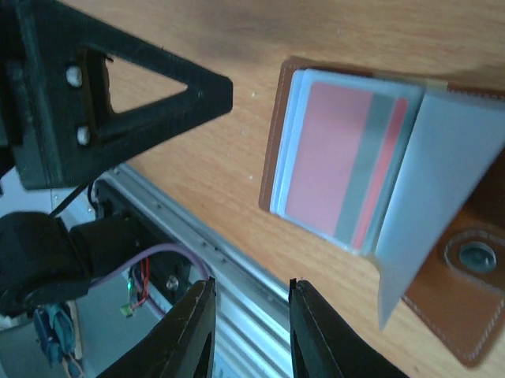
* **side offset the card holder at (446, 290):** 8 centimetres right
